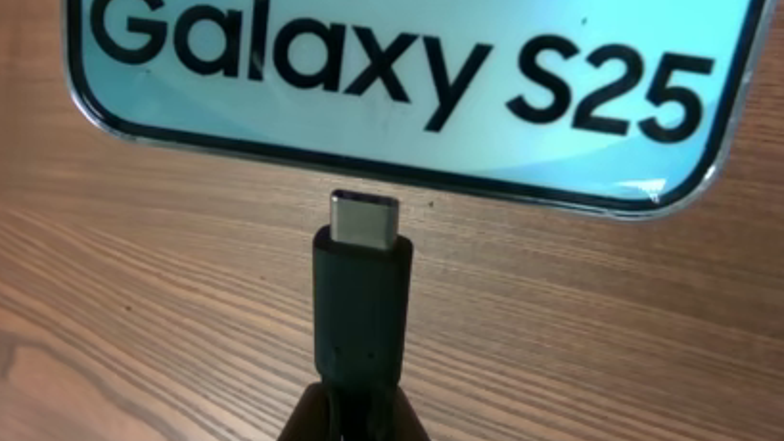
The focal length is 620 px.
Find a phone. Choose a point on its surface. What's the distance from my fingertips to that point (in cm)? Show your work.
Where the fingertips would meet: at (355, 412), depth ~ 9.5 cm
Phone: at (441, 14), depth ~ 7.0 cm
Forward = object depth - fingertip depth = 7.0 - 9.5 = -2.5 cm
Right of the fingertips ~ 1.0 cm
Down from the fingertips ~ -5.4 cm
Total distance = sqrt(forward**2 + right**2 + down**2) = sqrt((-2.5)**2 + 1.0**2 + (-5.4)**2) = 6.0 cm
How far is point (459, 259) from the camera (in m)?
0.34
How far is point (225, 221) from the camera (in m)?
0.42
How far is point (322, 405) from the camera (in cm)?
8.3
